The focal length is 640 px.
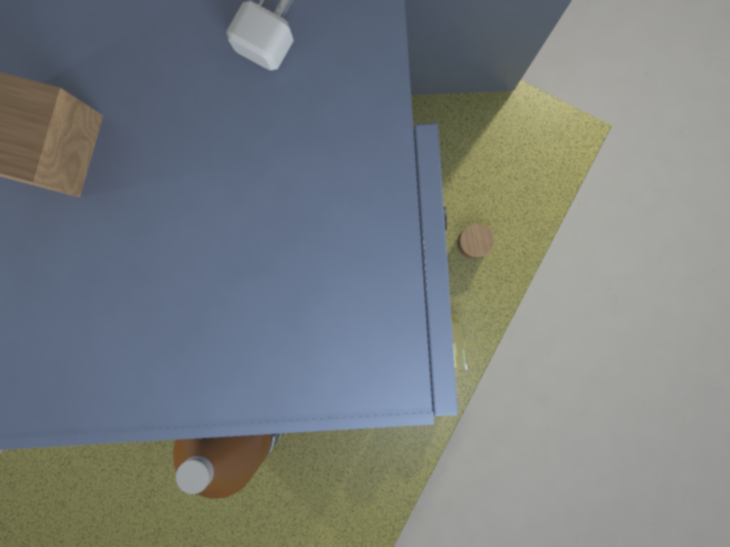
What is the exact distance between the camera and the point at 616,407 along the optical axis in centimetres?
166.4

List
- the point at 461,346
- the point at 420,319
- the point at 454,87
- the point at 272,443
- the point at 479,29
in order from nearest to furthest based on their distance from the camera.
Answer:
the point at 420,319
the point at 479,29
the point at 272,443
the point at 461,346
the point at 454,87

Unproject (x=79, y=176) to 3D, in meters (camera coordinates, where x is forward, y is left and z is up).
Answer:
(0.380, 0.170, 0.058)

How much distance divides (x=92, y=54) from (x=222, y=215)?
128 mm

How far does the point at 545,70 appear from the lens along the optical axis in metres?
1.70

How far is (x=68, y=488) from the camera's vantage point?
89.0cm

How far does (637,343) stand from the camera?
1668mm

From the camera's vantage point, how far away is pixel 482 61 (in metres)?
0.77

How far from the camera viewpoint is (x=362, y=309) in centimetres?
38.0

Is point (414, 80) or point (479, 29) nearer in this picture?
point (479, 29)

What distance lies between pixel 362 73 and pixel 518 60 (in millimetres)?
453

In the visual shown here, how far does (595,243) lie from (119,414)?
1510 millimetres

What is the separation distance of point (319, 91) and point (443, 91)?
53.5cm

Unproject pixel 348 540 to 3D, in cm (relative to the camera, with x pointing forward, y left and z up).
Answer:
(87.7, 2.3, -36.7)

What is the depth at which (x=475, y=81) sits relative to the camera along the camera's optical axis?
84.5cm

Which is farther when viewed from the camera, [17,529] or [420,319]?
[17,529]

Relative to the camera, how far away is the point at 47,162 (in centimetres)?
34.3
